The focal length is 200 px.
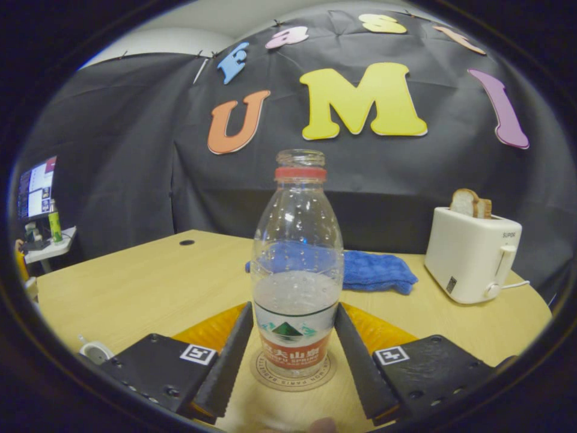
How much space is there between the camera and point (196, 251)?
53.7cm

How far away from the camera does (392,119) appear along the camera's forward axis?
39.9 cm

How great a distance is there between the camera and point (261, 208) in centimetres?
66.1

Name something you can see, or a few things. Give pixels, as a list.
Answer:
- coaster (294, 384)
- water bottle (297, 270)
- toaster (472, 252)

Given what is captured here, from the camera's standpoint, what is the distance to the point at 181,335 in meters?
0.078

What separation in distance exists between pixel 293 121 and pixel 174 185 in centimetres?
77.2

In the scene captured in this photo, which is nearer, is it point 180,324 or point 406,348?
point 406,348

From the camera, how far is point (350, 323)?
0.327 feet

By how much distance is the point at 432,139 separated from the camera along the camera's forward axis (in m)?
0.347

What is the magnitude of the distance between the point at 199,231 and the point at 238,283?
0.540 metres

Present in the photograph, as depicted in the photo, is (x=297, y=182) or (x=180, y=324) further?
(x=180, y=324)

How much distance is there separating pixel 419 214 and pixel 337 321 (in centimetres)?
42.4

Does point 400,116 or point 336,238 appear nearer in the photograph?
point 336,238

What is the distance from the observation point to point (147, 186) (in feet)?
2.790

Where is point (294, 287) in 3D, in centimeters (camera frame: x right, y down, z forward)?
(0.3, 4.4, 10.0)

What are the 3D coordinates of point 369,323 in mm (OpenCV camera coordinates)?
(50, 76, 96)

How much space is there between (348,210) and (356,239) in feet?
0.312

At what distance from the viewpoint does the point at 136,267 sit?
15.74 inches
